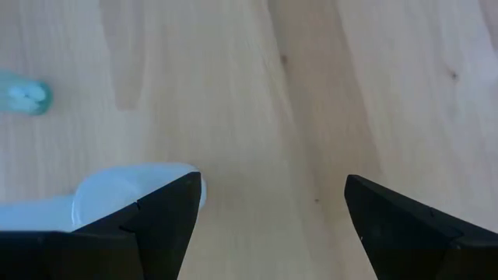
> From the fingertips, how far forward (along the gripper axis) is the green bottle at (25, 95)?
5 cm
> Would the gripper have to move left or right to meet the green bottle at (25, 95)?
Left
